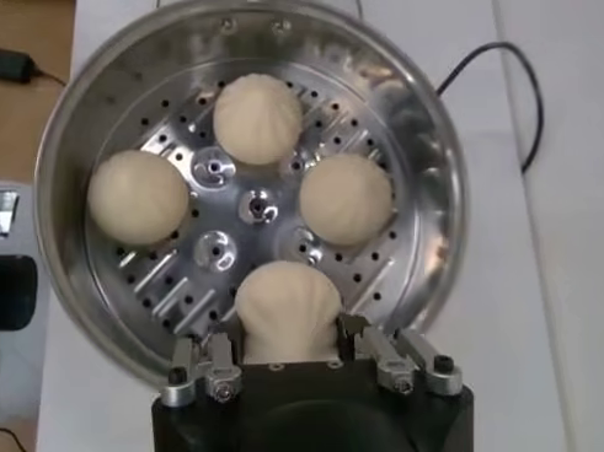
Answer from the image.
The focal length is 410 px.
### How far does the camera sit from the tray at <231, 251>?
Roughly 33.3 cm.

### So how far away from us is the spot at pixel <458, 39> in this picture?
Roughly 57.8 cm.

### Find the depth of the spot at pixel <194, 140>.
Roughly 34.8 cm.

